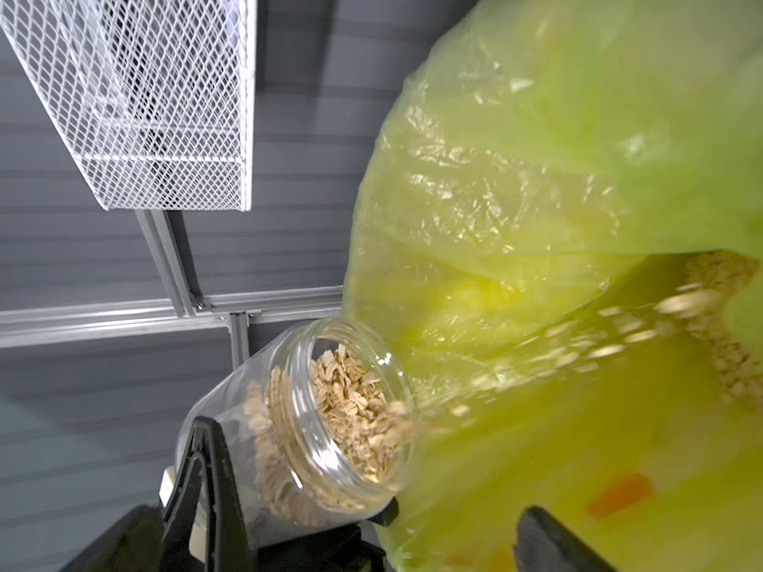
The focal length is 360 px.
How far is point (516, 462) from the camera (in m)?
0.237
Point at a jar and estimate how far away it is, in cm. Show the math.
Location: (305, 493)
Edge pixels: (243, 363), (375, 514)
Apparent span = √((375 - 243)² + (514 - 363)²) = 201 px
Physical span ≈ 8.2 cm
Distance = focal length · physical span / apparent span = 360 · 8.2 / 201 = 14.7 cm
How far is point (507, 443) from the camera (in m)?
0.244
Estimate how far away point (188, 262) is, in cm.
56.6
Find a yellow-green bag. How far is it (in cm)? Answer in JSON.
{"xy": [550, 233], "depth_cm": 17.1}
